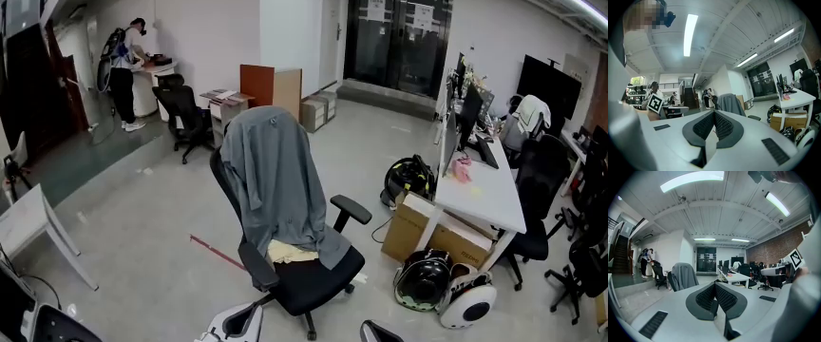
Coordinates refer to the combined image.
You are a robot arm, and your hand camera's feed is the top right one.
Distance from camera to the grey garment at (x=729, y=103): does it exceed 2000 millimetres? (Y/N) N
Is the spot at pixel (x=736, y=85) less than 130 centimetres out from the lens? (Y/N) N
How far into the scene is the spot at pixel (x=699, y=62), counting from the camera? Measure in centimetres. 253.2 centimetres
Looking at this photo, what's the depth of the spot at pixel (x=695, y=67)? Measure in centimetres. 288.2 centimetres
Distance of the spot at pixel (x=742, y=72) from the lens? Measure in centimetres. 360.6 centimetres
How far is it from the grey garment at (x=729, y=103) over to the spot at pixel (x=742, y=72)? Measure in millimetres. 3551 millimetres
